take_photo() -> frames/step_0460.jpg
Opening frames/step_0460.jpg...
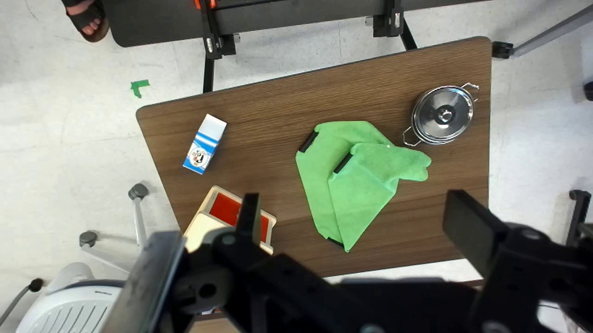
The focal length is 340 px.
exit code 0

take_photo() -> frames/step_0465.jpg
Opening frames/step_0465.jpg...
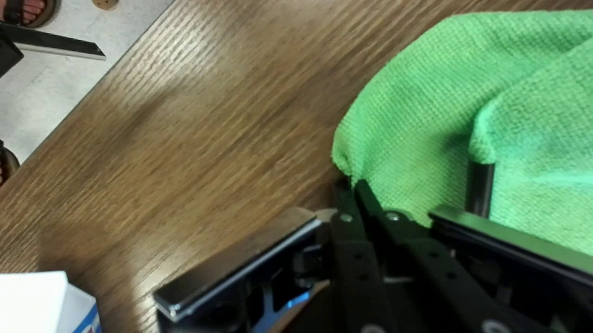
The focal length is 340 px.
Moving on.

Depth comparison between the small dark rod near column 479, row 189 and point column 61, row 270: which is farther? point column 61, row 270
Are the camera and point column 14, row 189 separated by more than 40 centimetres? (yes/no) no
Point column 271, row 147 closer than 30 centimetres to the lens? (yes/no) yes
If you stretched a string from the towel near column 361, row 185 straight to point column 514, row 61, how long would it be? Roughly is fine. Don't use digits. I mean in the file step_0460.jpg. ninety-nine centimetres
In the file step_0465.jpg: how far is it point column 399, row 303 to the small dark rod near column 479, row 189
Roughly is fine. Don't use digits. ten centimetres
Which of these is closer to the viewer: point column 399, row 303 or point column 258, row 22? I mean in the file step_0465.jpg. point column 399, row 303
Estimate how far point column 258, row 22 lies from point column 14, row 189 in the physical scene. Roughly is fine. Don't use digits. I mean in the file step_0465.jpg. sixteen centimetres
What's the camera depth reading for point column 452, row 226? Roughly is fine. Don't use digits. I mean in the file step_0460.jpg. sixteen centimetres
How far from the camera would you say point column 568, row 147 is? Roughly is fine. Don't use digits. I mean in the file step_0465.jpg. sixteen centimetres
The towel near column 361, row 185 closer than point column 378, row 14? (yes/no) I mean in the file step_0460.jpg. no
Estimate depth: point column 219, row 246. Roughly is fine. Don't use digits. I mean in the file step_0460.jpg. eleven centimetres
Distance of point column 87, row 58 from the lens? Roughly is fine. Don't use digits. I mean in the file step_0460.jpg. one hundred thirty centimetres
